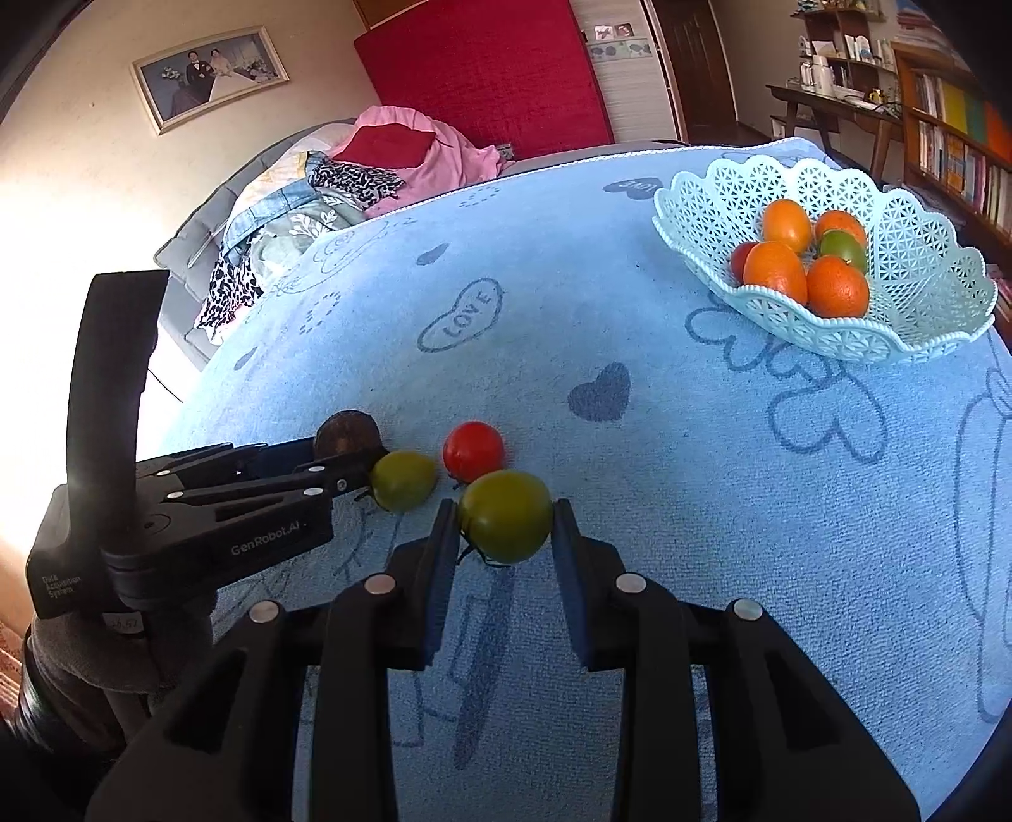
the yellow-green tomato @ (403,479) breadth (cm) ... 3.1
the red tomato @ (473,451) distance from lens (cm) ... 16.6
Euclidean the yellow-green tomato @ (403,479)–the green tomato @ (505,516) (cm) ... 7.7
